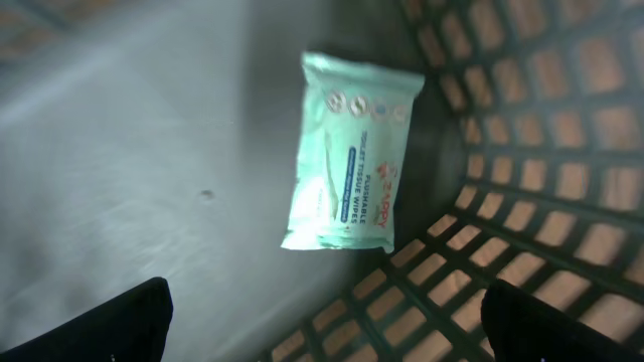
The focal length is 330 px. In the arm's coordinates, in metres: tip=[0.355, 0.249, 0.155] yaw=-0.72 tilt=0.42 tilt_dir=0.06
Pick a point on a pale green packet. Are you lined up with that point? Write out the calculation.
Pale green packet: pixel (360, 95)
Spot straight below the gripper: (263, 200)
Offset right in the image ≈ 0.061 m
Offset up in the image ≈ 0.069 m
Image right, in the arm's axes = (cos(yaw), sin(yaw)) = (cos(-0.72), sin(-0.72)) = (0.752, -0.659)
Image up, in the arm's axes = (-sin(yaw), cos(yaw)) = (0.659, 0.752)
Move = offset right × image right + offset up × image up = 0.061 × (0.752, -0.659) + 0.069 × (0.659, 0.752) = (0.091, 0.012) m
Goal = tip + move = (0.355, 0.249) + (0.091, 0.012) = (0.446, 0.261) m
Length of the move = √(0.091² + 0.012²) = 0.092 m
Lined up (within 0.02 m)? 0.092 ≥ 0.02, so no
